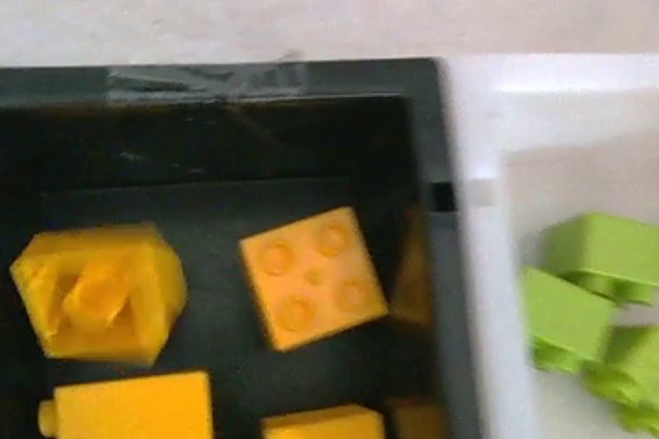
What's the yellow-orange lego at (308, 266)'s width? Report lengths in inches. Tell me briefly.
Looks like 1.3 inches.

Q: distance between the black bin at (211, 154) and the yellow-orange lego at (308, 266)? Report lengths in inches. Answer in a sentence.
It's about 1.6 inches.

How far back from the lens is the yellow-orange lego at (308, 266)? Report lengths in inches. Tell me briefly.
Close to 7.8 inches.

